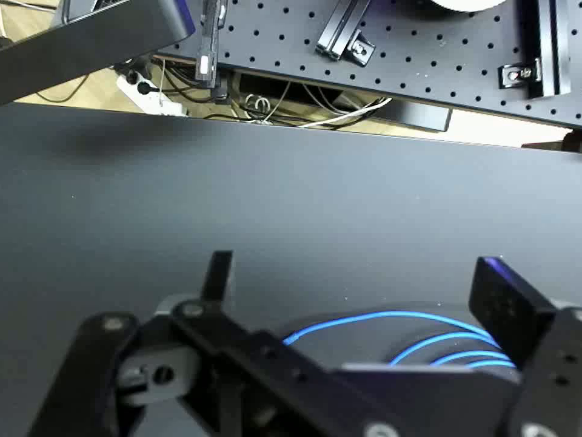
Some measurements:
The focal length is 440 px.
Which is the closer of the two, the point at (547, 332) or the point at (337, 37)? The point at (547, 332).
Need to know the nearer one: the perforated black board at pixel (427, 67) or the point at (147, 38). The point at (147, 38).
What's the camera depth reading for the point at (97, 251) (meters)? Roughly 0.576 meters.
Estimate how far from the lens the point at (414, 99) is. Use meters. Roughly 0.550 meters.
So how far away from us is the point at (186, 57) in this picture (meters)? Roughly 0.541 meters.
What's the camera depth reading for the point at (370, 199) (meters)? Roughly 0.571 meters.
